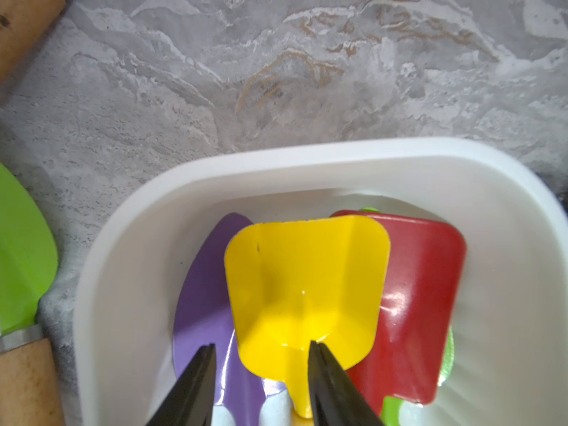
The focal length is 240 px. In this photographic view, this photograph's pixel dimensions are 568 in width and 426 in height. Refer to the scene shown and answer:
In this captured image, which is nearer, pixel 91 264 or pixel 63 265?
pixel 91 264

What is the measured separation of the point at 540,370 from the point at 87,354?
0.157 m

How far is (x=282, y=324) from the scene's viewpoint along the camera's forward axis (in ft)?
0.393

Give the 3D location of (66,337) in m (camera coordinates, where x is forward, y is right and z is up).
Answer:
(0.122, -0.123, -0.066)

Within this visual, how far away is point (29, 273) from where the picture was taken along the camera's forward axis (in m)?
0.115

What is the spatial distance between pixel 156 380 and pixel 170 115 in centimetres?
12.4

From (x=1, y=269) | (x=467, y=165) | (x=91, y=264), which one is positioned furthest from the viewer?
(x=1, y=269)

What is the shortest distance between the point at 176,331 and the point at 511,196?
14.7 cm

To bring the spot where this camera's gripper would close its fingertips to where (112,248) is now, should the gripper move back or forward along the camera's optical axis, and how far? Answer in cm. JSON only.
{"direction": "back", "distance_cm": 2.8}

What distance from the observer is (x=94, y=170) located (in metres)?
0.123

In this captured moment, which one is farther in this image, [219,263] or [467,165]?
[219,263]

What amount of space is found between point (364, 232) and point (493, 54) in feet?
0.440

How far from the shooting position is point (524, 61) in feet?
0.513

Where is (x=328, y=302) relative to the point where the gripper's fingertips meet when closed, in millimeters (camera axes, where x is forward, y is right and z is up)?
(28, 31, 10)

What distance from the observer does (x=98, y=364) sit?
2.64 inches

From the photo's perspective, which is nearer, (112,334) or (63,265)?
(112,334)

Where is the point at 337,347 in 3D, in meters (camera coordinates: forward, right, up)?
(0.126, 0.027, -0.066)

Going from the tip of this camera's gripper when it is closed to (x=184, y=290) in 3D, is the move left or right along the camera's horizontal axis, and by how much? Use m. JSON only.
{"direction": "left", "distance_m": 0.040}

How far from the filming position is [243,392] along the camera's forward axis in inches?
4.93

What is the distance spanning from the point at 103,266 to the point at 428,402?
0.530ft

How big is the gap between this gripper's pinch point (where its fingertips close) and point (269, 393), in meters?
0.062

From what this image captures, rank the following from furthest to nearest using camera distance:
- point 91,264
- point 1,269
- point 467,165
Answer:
point 1,269, point 467,165, point 91,264

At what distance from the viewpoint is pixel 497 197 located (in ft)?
0.314

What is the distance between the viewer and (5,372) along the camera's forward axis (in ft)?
0.324

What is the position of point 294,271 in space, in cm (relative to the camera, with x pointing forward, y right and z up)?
(11.4, 0.4, -2.6)

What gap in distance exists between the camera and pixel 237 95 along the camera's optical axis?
0.133m

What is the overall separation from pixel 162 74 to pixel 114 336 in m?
0.123
